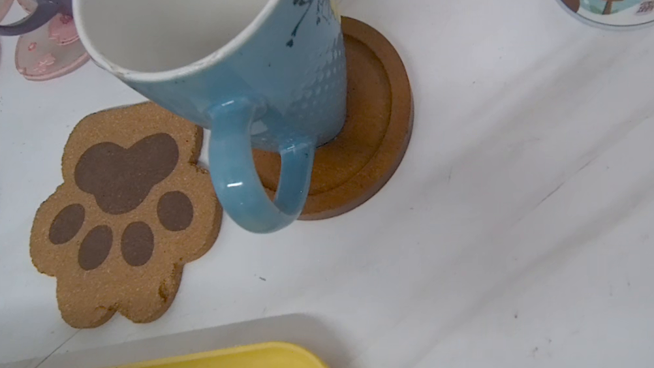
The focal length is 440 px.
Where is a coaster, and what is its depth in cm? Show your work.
Pixel: (376, 122)
Edge pixels: (347, 211), (384, 38)
Size in the image = √((384 − 347)² + (211 − 38)²) = 177 px
Physical size ≈ 8.9 cm
Distance = focal length × physical size / size in the image = 440 × 8.9 / 177 = 22.1 cm
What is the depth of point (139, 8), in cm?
16.7
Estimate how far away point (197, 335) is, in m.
0.226
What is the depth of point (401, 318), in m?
0.207
